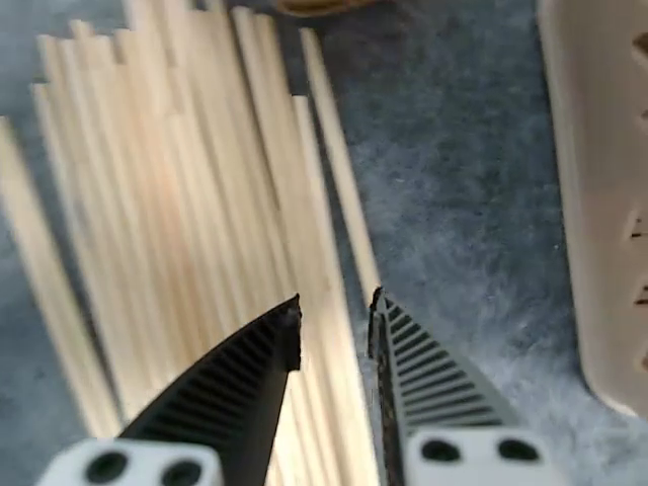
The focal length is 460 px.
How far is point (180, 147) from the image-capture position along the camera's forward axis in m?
0.160

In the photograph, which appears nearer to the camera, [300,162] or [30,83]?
[300,162]

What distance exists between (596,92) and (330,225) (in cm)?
8.7

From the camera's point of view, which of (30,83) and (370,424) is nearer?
(370,424)

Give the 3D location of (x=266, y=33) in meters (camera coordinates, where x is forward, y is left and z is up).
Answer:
(0.157, 0.020, 0.071)

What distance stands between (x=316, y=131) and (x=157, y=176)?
58 mm

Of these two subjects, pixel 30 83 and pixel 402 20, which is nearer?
pixel 402 20

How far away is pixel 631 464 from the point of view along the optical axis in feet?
0.468

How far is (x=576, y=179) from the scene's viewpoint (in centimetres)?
14.2

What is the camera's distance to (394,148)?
0.152 meters

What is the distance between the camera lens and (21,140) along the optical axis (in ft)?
0.575

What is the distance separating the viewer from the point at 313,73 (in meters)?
0.156

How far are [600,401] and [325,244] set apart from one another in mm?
100

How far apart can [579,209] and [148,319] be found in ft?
0.489

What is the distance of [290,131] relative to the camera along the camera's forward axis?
0.154 meters

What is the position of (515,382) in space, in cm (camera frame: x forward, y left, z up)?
(14.8, -6.2, -4.5)

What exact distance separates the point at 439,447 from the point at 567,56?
0.124m

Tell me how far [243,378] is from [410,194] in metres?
0.083

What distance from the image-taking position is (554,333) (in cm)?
14.5

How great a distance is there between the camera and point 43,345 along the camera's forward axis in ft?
0.574

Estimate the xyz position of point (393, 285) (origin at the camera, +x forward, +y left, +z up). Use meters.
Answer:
(0.153, -0.023, -0.014)
